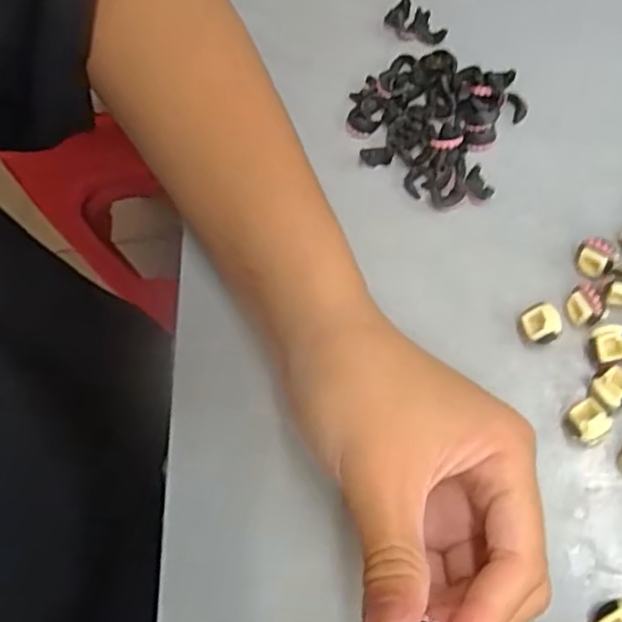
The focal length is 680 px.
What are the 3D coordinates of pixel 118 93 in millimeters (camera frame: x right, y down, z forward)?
(-75, -91, 302)

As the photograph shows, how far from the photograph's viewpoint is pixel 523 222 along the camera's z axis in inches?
11.31

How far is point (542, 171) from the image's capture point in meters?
0.30

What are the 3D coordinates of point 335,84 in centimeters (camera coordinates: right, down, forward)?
(1.5, -11.2, 33.4)

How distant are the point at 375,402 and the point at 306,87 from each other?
0.19 m

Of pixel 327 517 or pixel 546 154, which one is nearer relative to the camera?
pixel 327 517

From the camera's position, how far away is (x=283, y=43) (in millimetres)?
350

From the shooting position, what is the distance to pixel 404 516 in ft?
0.65

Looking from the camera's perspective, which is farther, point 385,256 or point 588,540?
point 385,256

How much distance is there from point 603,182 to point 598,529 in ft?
0.49

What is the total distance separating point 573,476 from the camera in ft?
0.80

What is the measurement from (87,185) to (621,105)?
59.6 cm

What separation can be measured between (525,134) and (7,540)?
27.4 cm

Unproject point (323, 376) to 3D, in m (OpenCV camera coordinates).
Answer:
(0.007, 0.021, 0.218)

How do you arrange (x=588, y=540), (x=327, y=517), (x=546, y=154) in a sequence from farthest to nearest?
(x=546, y=154)
(x=327, y=517)
(x=588, y=540)

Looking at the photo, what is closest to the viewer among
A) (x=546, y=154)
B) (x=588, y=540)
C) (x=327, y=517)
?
(x=588, y=540)

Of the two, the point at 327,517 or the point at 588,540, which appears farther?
the point at 327,517

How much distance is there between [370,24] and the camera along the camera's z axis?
1.136ft

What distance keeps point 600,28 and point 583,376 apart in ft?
0.59

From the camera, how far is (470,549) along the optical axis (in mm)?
228

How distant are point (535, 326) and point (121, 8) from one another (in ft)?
0.70

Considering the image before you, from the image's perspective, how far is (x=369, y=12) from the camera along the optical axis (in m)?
0.35

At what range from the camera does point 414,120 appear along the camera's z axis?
30.9 cm
